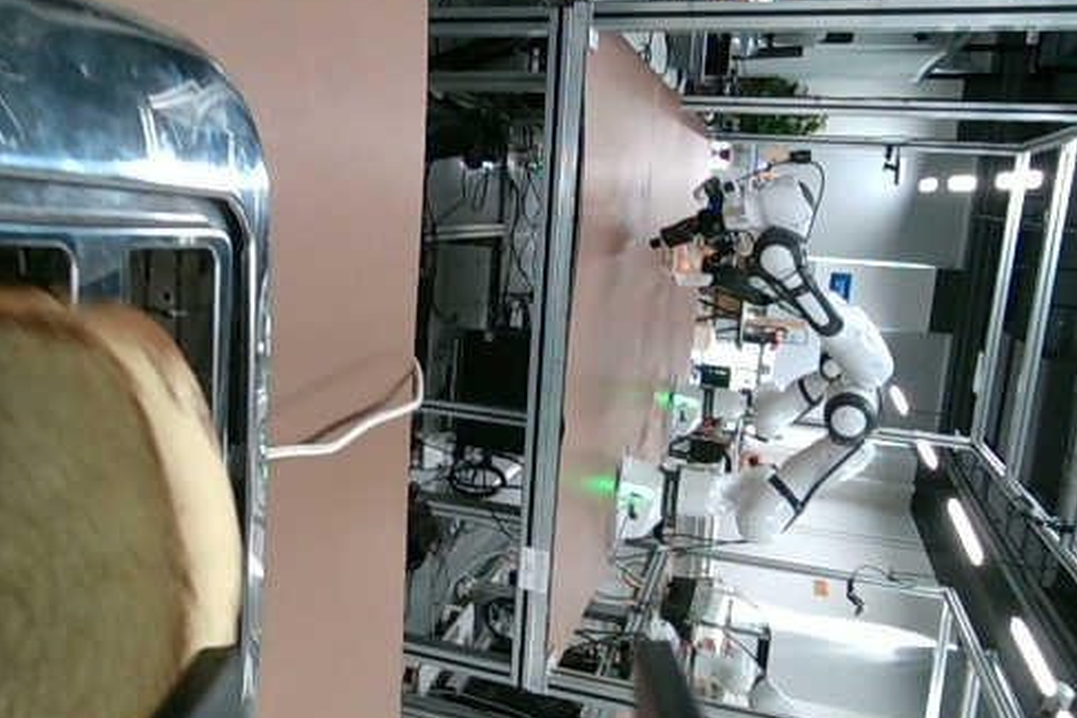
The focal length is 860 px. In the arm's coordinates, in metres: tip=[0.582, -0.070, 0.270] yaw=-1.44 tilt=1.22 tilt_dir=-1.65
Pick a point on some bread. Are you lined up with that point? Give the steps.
Bread: pixel (80, 510)
Spot straight below the gripper: (219, 621)
Gap right in the picture ~ -0.010 m
Gap up in the picture ~ 0.026 m
Picture right, in the arm's axes = (cos(yaw), sin(yaw)) = (cos(-1.44), sin(-1.44)) = (0.130, -0.991)
Picture up, in the arm's axes = (-sin(yaw), cos(yaw)) = (0.991, 0.130)
Move = gap right * picture right + gap up * picture up = -0.010 * (0.130, -0.991) + 0.026 * (0.991, 0.130) = (0.024, 0.013) m
New position = tip + move = (0.582, -0.070) + (0.024, 0.013) = (0.606, -0.057) m
Length of the move = sqrt(0.024**2 + 0.013**2) = 0.027 m
Lined up (within 0.02 m)? 0.027 >= 0.02, so no
